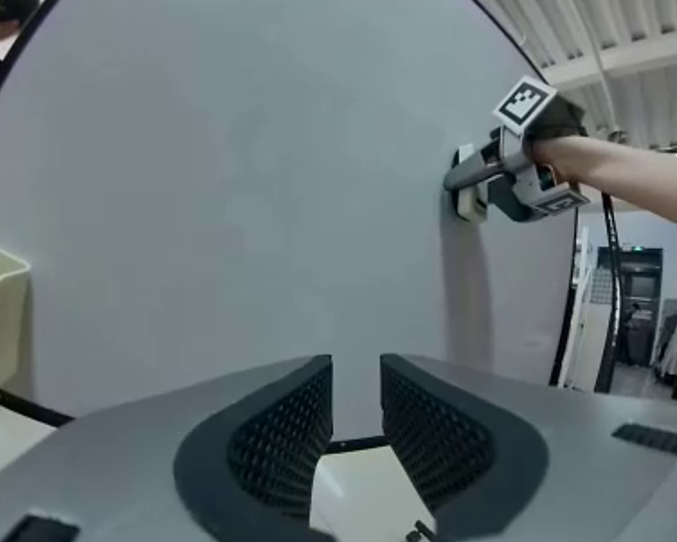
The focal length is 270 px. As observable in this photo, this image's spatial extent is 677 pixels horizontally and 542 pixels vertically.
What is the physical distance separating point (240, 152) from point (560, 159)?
0.359 meters

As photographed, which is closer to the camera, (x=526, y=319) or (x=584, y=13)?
(x=526, y=319)

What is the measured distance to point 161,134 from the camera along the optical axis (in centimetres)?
22.3

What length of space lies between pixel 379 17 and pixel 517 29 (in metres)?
1.971

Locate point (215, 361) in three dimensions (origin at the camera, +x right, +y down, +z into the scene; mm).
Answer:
(-130, 98, 280)

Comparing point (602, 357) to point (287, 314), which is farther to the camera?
point (602, 357)

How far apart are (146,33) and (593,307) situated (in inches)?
175.69

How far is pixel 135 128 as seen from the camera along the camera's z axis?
0.694ft

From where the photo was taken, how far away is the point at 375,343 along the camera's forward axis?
14.31 inches

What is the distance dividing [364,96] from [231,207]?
22.0 centimetres

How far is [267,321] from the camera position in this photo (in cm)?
29.9

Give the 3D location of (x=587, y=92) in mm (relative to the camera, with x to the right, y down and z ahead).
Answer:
(2128, -1444, 1434)

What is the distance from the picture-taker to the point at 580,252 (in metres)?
2.263

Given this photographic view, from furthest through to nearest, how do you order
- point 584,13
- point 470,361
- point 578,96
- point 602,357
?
point 602,357
point 578,96
point 584,13
point 470,361

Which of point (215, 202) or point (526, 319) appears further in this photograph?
point (526, 319)

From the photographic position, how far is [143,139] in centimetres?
21.7

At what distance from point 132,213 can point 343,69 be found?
11.56 inches

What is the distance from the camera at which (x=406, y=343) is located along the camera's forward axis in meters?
0.387

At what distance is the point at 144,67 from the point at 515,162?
42.1 centimetres

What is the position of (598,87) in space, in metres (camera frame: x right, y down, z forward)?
(2.154, -1.438, 1.324)

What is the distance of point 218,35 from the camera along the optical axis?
22.1 cm

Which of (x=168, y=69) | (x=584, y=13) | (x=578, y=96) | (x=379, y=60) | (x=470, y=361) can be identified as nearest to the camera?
(x=168, y=69)

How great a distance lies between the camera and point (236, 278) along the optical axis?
0.279 metres
